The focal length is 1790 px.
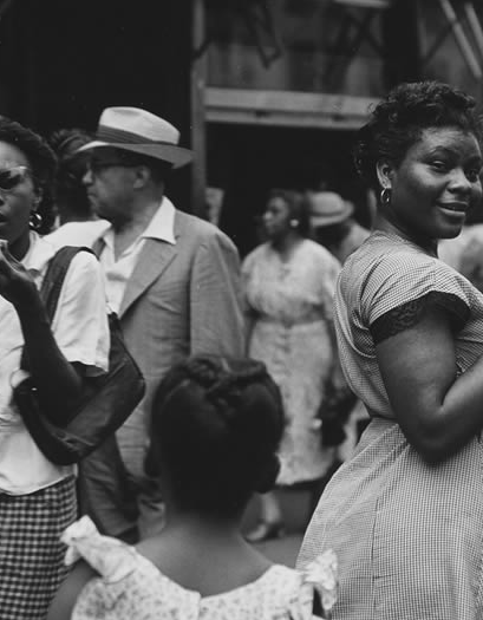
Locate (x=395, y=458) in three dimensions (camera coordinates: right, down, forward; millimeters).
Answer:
(297, 288, 3473)

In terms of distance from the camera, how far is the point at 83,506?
215 inches

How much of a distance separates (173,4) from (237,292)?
6.07m

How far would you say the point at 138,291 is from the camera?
5696 mm

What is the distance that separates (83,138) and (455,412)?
3273 mm

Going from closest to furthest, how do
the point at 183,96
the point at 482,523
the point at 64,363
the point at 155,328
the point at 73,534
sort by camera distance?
1. the point at 73,534
2. the point at 482,523
3. the point at 64,363
4. the point at 155,328
5. the point at 183,96

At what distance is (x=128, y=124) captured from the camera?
5728mm

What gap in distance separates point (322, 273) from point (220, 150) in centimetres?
336

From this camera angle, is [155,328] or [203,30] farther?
[203,30]

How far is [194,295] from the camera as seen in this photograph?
572cm

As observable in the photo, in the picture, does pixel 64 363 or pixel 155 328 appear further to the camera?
pixel 155 328

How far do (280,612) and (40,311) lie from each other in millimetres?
1455

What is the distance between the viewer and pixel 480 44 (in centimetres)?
1417

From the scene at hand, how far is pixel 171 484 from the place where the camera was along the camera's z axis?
102 inches

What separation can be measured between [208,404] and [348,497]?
1.04 m

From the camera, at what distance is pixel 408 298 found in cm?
338

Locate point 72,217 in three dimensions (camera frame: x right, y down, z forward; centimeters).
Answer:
(-60, -33, 633)

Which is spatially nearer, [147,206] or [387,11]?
[147,206]

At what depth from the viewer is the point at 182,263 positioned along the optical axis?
5.74m

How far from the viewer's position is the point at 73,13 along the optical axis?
11.6 m

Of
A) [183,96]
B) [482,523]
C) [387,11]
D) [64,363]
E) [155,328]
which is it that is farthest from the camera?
[387,11]

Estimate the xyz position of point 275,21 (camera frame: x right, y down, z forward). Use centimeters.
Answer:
(24, -200, 1248)

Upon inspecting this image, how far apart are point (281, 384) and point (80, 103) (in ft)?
10.8
